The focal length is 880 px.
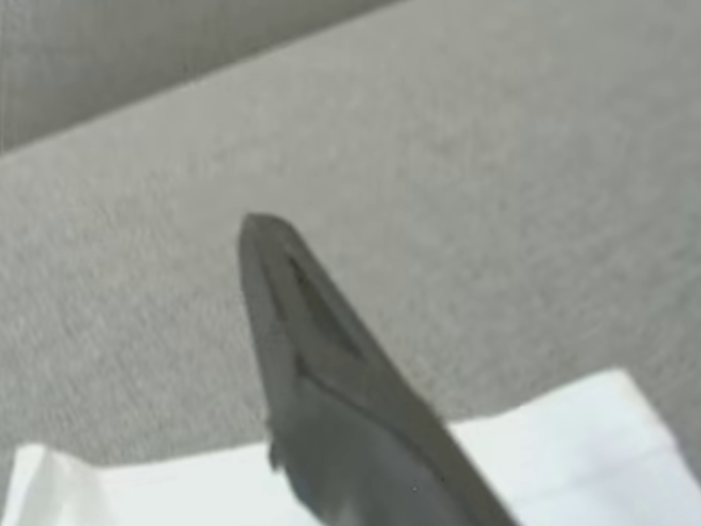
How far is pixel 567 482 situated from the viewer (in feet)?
0.604

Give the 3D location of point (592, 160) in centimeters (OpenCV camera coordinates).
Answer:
(5.9, -2.7, 25.1)

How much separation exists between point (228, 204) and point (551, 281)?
0.077m

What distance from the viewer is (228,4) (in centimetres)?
37.1

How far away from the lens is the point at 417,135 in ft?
0.831

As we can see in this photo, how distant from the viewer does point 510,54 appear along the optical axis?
28.2 cm

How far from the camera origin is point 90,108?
36.7 centimetres

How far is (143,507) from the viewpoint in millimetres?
176

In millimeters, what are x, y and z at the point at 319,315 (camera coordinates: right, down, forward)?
(-3, 5, 92)

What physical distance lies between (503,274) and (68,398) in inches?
4.10

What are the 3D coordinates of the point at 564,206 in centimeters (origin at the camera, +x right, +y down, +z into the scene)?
(5.0, -1.5, 24.0)

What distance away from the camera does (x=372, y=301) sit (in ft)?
0.703

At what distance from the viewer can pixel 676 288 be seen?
227mm

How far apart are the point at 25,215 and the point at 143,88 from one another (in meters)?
0.158

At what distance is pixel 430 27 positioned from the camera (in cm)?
29.5

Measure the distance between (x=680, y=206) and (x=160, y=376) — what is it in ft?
0.437
